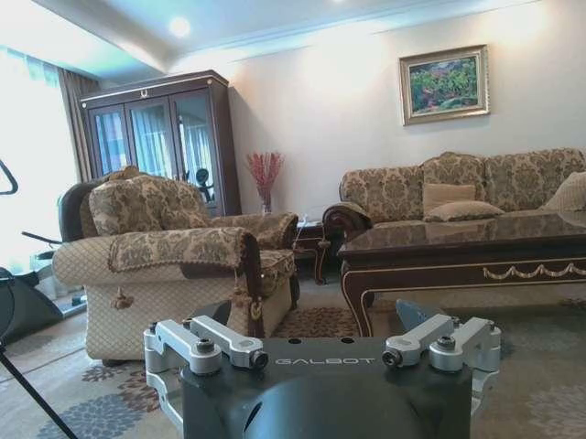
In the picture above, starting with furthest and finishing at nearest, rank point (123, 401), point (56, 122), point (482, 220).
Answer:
point (56, 122)
point (482, 220)
point (123, 401)

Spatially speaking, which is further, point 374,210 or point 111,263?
point 374,210

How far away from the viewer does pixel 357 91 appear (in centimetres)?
364.3

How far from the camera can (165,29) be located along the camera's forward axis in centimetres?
353.3

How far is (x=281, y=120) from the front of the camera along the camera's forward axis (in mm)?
3836

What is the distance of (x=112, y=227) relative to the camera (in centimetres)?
171.4

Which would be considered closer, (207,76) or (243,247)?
(243,247)

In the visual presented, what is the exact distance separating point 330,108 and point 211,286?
2.648 m

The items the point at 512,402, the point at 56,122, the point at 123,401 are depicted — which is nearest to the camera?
the point at 512,402

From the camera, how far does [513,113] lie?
132.10 inches

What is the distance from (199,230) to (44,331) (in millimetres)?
1831

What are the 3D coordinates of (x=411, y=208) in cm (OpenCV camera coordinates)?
(106.8, -15.1, 329.1)

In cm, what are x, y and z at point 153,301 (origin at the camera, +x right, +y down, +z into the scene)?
(-68.2, 37.2, 173.9)

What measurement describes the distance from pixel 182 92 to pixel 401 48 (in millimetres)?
2203

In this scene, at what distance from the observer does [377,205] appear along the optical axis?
3362 millimetres

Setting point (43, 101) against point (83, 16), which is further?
point (43, 101)

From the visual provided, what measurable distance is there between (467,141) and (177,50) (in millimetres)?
3224

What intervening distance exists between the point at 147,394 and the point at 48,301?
5.464 ft

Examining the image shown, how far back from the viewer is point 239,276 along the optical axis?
162.5cm

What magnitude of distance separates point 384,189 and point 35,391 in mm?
2922

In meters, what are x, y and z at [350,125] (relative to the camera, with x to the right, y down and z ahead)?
(0.570, -1.012, 3.689)

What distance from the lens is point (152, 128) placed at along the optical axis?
12.290 ft

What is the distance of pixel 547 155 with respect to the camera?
306.7 cm
